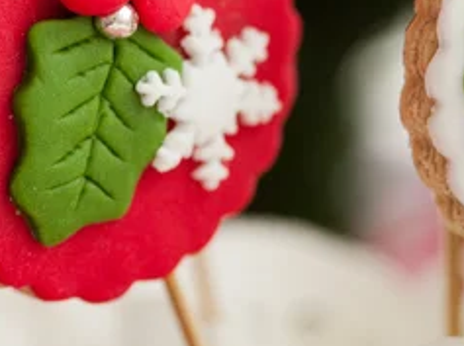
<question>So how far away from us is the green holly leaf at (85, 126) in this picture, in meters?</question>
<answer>0.256 meters</answer>
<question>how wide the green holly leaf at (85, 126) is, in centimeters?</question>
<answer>2.1 centimeters</answer>
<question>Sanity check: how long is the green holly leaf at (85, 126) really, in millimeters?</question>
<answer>31 millimeters</answer>
